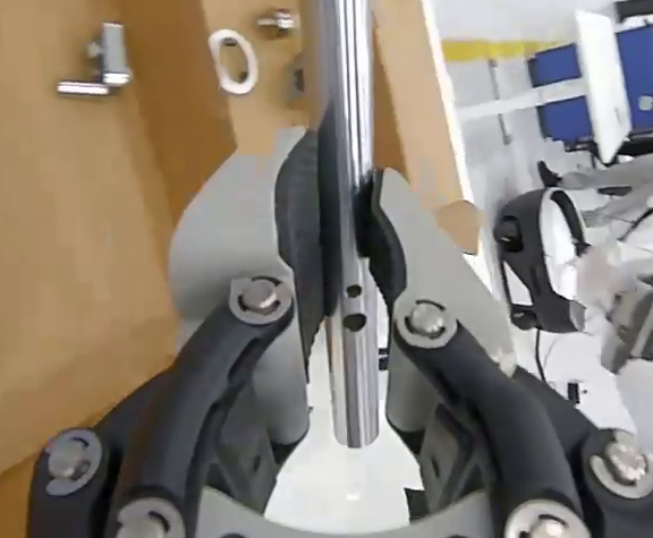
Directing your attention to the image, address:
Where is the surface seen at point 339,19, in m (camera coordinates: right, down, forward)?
(0.003, -0.051, 0.105)

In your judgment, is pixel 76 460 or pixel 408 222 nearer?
pixel 76 460

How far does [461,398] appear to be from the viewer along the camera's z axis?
0.08 metres

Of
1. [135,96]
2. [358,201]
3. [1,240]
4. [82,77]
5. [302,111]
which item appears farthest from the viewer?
[302,111]

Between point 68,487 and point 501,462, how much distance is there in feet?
0.18

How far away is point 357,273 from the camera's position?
0.14 meters

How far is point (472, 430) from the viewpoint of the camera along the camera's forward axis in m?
0.08

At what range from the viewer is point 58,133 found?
0.29m

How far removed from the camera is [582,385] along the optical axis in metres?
3.72

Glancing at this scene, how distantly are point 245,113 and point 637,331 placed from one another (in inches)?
12.78

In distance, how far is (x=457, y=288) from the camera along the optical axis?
0.10 metres

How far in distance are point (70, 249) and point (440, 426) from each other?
266mm

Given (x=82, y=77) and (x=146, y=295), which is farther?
(x=146, y=295)

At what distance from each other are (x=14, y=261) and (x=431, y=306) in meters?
0.25

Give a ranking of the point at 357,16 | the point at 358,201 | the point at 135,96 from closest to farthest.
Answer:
the point at 357,16, the point at 358,201, the point at 135,96

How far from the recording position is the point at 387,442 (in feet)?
1.83

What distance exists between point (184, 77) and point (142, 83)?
0.04m

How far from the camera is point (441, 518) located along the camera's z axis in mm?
68

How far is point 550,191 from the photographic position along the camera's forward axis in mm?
2706

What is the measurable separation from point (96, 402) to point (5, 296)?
0.256ft

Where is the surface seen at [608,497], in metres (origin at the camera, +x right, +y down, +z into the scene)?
(0.035, 0.028, 0.070)

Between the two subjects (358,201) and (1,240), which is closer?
(358,201)

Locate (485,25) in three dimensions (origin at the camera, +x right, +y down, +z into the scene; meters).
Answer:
(0.916, -1.388, 2.923)
